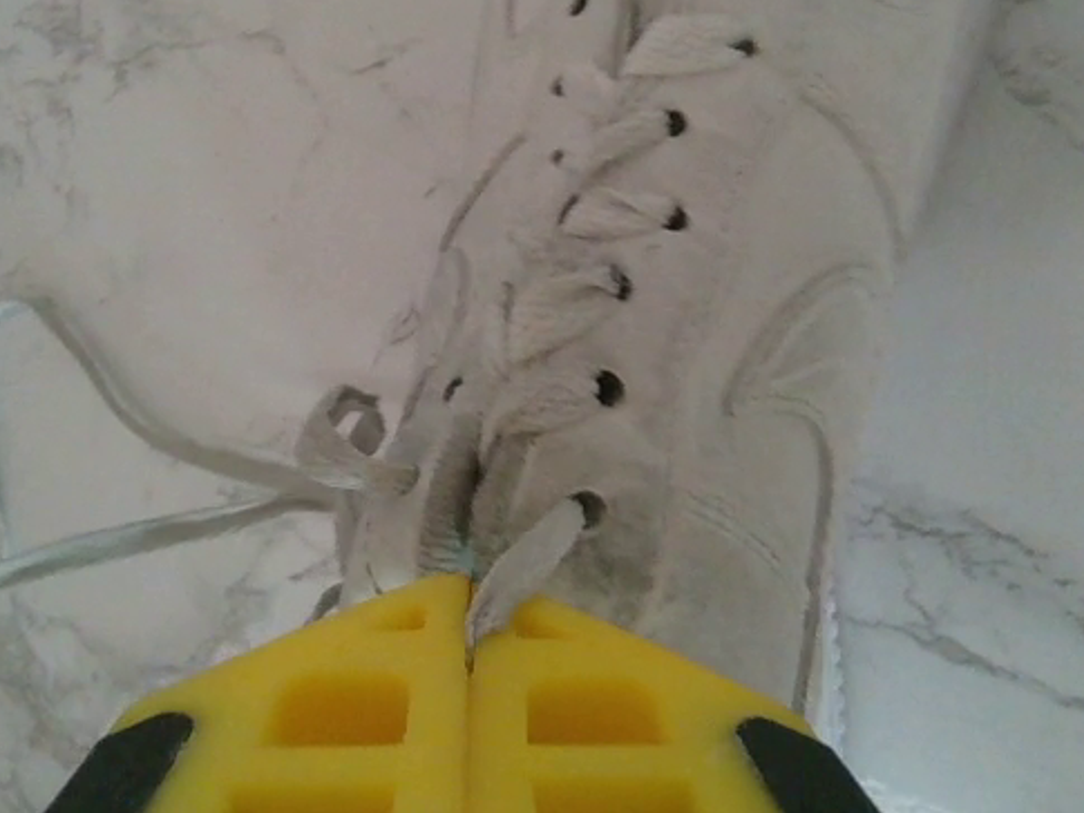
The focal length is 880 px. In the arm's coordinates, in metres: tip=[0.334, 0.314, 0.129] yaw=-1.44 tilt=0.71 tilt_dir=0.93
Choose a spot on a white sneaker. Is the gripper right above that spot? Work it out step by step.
White sneaker: pixel (736, 25)
Going straight down, the gripper lands at: (745, 474)
Error right in the image ≈ 0.018 m
Error up in the image ≈ 0.073 m
Image right, in the arm's axes = (cos(yaw), sin(yaw)) = (cos(-1.44), sin(-1.44)) = (0.130, -0.991)
Image up, in the arm's axes = (-sin(yaw), cos(yaw)) = (0.991, 0.130)
Move = error right · image right + error up · image up = 0.018 · (0.130, -0.991) + 0.073 · (0.991, 0.130) = (0.075, -0.008) m
Target = tip + move = (0.334, 0.314) + (0.075, -0.008) = (0.409, 0.306) m
Length of the move = √(0.075² + (-0.008)²) = 0.075 m
Lined up (within 0.02 m)? 0.075 ≥ 0.02, so no
